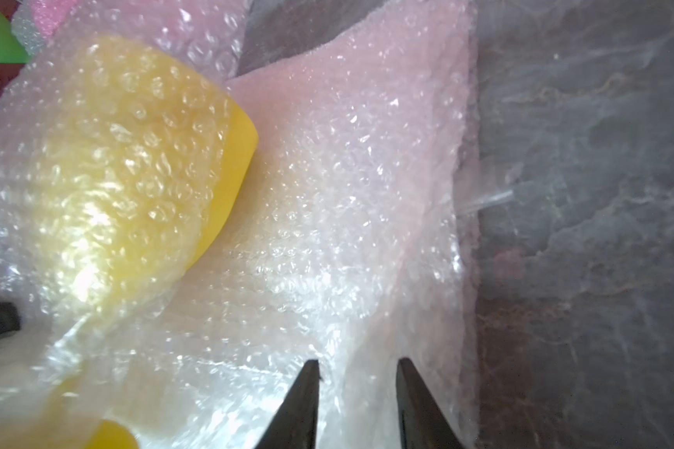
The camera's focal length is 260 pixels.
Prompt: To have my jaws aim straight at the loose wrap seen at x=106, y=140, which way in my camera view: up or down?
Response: up

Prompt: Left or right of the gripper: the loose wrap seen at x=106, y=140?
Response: left

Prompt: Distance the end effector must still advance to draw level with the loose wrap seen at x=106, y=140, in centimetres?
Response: approx. 3.8 cm

